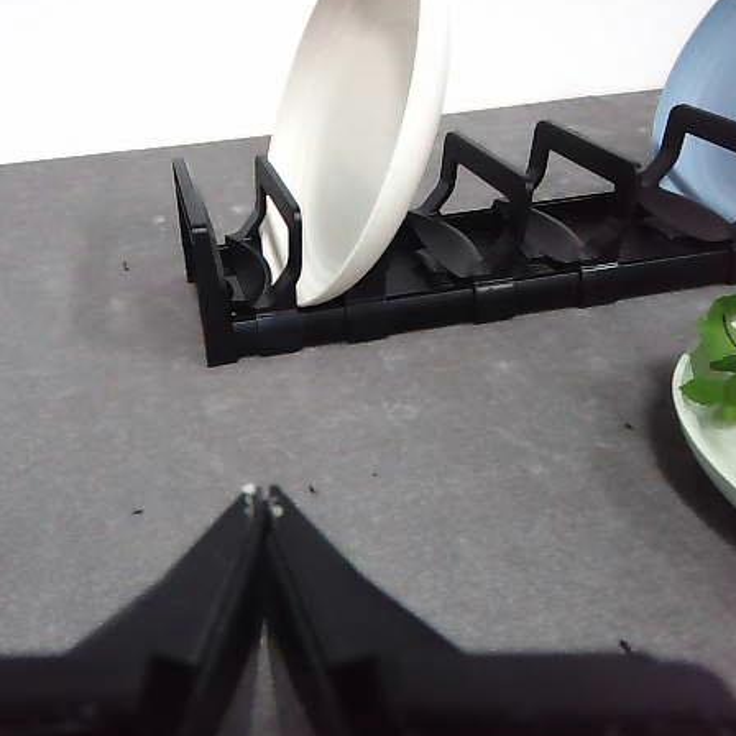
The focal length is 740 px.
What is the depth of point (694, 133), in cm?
47.7
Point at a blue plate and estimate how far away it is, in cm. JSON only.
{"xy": [722, 73], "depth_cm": 50.4}
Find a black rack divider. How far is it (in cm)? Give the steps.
Position in the image: (434, 281)
Opposite edges: (472, 141), (492, 321)
Span in the image = sqrt((492 - 472)^2 + (321 - 141)^2) = 181 px
Physical span: about 11.0 cm
Depth = focal length * physical span / span in the image = 740 * 11.0 / 181 = 45.0 cm
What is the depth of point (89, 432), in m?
0.35
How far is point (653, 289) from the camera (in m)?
0.43
